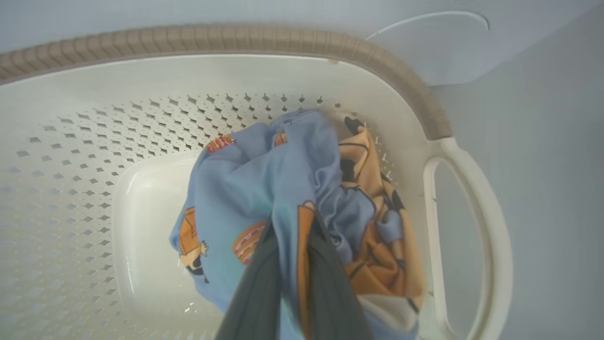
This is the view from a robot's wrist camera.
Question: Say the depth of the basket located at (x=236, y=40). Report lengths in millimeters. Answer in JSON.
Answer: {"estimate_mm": 118}

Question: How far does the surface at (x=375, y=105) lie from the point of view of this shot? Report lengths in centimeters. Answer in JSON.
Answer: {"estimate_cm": 13.2}

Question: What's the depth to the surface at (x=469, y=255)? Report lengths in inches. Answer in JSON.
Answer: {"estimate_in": 9.2}

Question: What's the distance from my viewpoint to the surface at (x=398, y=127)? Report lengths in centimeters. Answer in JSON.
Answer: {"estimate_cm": 12.7}

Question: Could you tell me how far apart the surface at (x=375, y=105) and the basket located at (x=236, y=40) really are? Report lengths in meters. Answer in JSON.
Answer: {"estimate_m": 0.083}

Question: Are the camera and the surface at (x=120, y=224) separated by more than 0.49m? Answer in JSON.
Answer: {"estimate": false}

